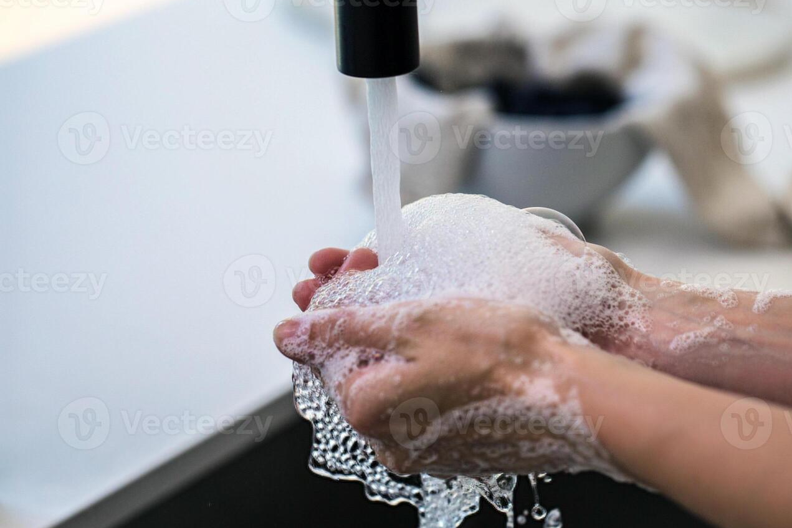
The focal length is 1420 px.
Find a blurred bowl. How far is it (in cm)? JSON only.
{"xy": [512, 151], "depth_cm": 99.7}
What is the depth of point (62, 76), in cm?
123.4
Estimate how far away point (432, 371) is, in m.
0.69
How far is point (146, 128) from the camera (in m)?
1.18
